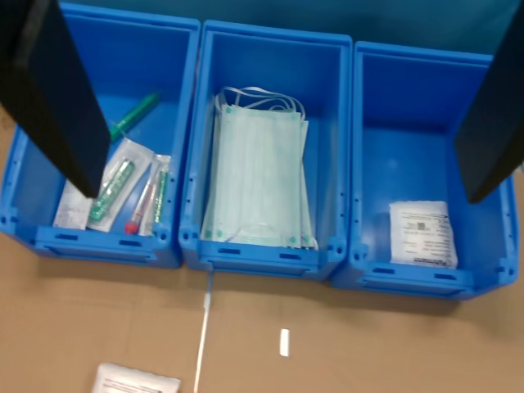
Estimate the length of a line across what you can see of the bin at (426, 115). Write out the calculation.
Physical size ≈ 25.0 cm
Opposite edges: (421, 296), (448, 51)
Apparent size = √((448 − 421)² + (296 − 51)²) = 246 px
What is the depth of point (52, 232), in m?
0.487
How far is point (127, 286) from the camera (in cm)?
52.7
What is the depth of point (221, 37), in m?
0.515
